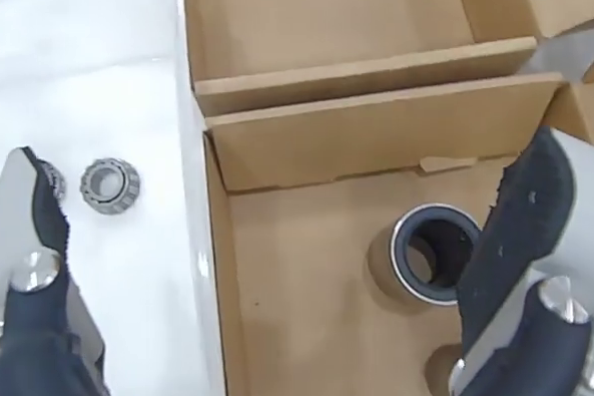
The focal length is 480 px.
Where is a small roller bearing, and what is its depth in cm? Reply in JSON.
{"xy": [108, 183], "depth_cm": 32.5}
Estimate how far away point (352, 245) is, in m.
0.307
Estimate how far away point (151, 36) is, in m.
0.337
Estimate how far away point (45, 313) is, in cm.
8.1
